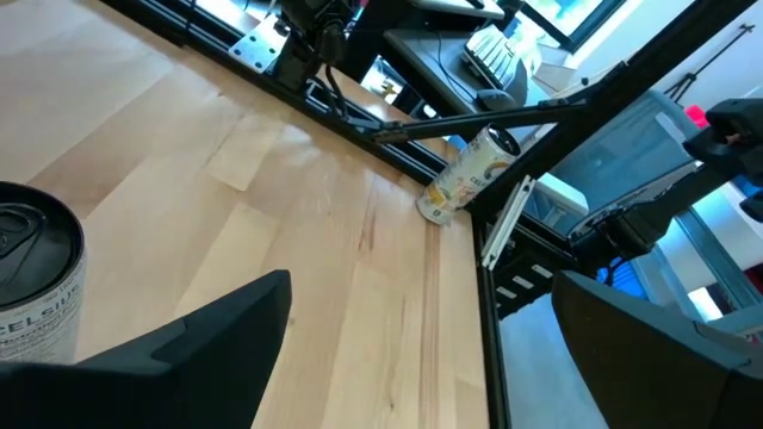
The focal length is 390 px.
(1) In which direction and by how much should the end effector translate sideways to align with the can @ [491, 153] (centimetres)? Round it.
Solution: 12 centimetres right.
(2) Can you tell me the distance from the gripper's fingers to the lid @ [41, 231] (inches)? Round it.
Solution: Approximately 6 inches.
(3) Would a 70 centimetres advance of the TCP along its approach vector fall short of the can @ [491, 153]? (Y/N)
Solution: N.
